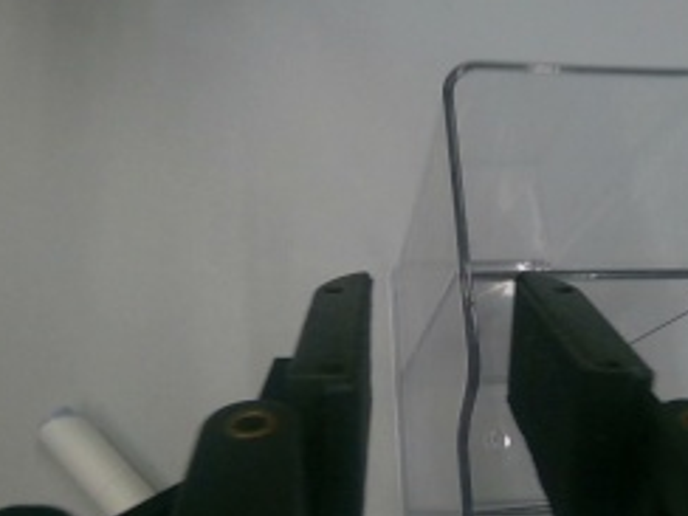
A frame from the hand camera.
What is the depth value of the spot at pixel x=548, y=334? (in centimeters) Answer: Close to 8.3 cm.
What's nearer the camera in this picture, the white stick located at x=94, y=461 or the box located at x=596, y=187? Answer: The white stick is nearer.
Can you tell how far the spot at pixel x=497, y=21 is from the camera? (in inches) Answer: 10.4 in from the camera.
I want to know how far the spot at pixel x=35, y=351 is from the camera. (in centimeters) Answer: About 19.8 cm.
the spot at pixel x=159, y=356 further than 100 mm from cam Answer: yes
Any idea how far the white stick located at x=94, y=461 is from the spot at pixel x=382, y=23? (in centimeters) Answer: Around 19.7 cm, point to point.
